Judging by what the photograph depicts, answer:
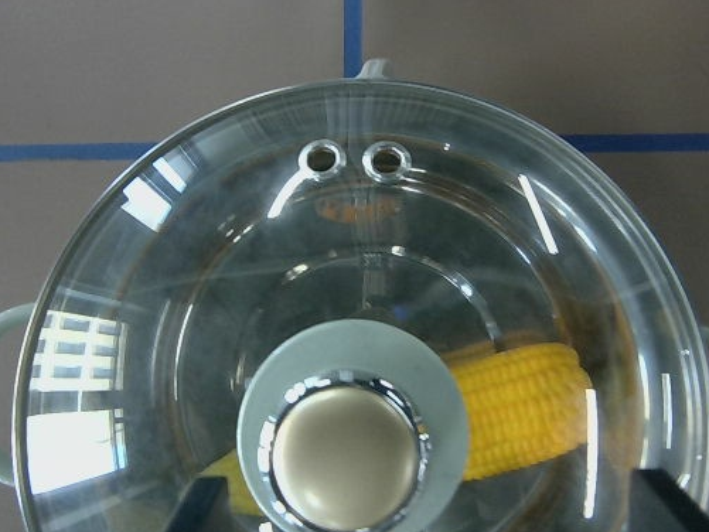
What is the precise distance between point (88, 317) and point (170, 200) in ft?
0.170

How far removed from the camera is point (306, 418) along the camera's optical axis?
16.9 cm

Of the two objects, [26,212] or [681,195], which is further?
[26,212]

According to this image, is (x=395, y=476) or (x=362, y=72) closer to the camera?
(x=395, y=476)

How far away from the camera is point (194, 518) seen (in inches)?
5.02

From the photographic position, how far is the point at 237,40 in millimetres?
369

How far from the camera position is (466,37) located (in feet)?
1.177

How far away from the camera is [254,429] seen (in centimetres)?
18.5

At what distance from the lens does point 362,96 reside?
0.765 ft

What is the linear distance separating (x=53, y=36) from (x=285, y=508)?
0.323 metres

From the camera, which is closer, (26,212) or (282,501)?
(282,501)

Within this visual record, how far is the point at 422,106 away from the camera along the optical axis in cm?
23.2

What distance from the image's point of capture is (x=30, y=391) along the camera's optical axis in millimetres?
236

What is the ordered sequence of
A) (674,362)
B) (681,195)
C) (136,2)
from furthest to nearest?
(136,2) → (681,195) → (674,362)

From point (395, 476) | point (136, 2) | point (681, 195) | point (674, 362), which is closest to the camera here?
point (395, 476)

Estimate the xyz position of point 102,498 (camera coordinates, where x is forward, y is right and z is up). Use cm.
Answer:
(24.6, -9.2, -8.5)

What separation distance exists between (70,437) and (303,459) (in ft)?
0.383

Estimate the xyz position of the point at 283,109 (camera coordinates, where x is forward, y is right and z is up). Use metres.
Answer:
(0.236, -0.026, 0.057)

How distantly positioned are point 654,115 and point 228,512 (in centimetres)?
31.2

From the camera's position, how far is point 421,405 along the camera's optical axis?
0.178m

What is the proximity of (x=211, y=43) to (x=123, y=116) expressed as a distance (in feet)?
0.213

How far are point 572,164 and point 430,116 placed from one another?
5.3 cm

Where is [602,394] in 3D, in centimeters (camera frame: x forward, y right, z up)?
(25.4, 9.7, -5.0)
